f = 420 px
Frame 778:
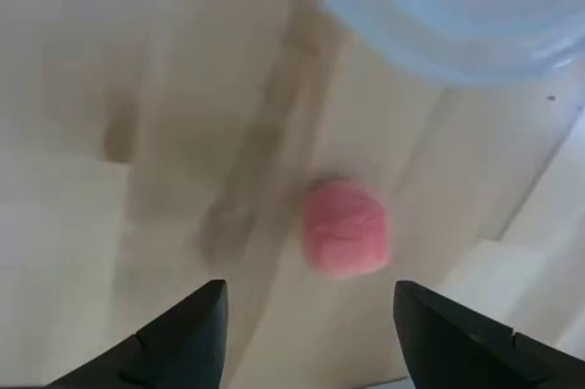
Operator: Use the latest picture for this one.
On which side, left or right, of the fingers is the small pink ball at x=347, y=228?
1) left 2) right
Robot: 2
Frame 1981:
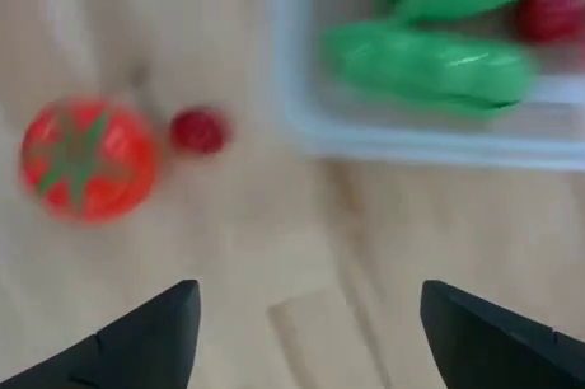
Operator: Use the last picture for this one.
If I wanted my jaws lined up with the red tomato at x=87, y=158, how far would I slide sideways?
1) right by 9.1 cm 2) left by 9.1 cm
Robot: 2
